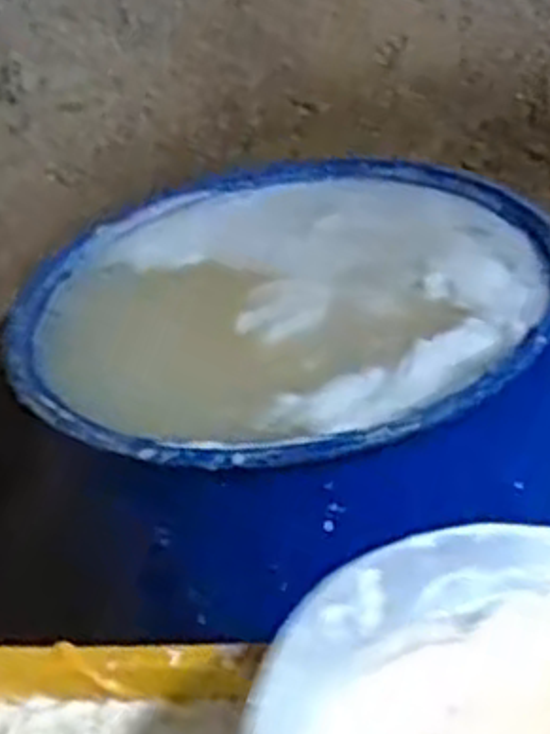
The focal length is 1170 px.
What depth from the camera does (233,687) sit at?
0.76m

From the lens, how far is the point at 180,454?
3.335ft

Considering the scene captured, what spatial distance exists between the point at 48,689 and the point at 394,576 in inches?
10.19

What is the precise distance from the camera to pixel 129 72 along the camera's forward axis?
1392mm

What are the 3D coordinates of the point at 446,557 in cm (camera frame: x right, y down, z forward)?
(9.3, 10.0, 65.0)

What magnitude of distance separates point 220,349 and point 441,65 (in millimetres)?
474

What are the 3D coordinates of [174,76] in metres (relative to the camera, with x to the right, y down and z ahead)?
(-0.122, -0.353, 1.399)

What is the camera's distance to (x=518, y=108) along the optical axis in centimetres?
143.5

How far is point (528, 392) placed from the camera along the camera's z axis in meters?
1.07

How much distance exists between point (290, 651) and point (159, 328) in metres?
0.66

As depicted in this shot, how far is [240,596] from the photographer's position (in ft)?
3.57

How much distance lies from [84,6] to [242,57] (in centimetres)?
19.7

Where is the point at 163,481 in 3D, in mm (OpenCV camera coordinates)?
(-96, 96, 1041)

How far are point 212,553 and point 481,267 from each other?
0.40 m

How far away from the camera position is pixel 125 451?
1.04 m

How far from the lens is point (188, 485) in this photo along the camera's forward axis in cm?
103.3

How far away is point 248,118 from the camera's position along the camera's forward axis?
1429 mm

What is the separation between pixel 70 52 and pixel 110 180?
182 millimetres
